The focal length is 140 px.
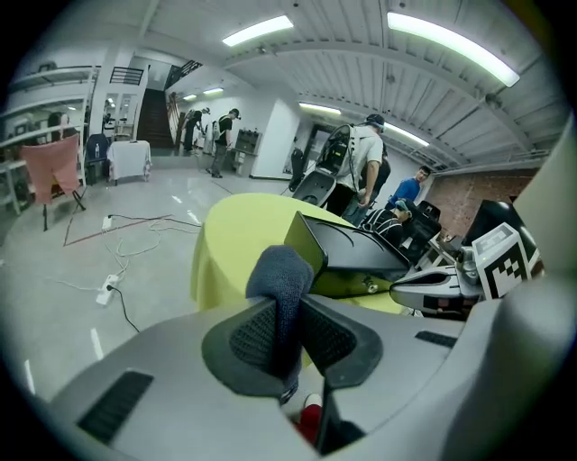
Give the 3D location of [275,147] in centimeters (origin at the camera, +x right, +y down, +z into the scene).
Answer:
(-34.8, -250.9, 393.4)

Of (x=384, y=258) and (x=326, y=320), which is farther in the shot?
(x=384, y=258)

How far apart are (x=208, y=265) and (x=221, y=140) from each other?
3.62 metres

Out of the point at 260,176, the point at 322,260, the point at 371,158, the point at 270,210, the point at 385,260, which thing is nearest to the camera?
the point at 322,260

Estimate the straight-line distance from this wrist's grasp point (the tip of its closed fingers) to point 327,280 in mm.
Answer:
93

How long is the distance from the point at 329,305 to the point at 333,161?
1.29 metres

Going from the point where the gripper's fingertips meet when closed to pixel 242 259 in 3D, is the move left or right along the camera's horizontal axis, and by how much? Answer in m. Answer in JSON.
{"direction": "left", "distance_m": 0.085}

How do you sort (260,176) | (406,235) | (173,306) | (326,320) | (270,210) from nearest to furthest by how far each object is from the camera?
1. (326,320)
2. (270,210)
3. (173,306)
4. (406,235)
5. (260,176)

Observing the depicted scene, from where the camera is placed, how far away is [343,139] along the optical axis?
1030 mm

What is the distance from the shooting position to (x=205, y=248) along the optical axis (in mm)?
235

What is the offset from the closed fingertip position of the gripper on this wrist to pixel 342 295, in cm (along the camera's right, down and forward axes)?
(8.8, 6.5, 10.2)

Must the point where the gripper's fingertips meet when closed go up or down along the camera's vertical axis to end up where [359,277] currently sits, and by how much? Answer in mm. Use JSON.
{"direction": "down", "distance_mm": 29}

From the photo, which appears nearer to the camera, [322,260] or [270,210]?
[322,260]

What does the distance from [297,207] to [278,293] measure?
52.4 cm

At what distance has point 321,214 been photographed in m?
0.63

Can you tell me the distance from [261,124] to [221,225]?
167.46 inches

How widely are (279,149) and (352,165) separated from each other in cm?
369.4

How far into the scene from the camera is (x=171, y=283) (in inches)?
30.49

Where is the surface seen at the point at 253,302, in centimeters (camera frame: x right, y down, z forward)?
(-2.2, 5.1, 8.4)

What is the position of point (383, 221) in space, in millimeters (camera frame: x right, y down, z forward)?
(964, -60, 1197)

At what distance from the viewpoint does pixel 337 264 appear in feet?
0.61

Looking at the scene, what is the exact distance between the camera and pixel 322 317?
74 mm

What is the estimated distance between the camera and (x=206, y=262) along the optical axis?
0.720 feet

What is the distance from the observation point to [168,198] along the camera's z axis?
1620 millimetres

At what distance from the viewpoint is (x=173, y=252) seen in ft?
3.21

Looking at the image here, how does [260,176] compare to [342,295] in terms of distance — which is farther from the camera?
[260,176]

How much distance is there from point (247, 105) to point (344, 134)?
4.06 metres
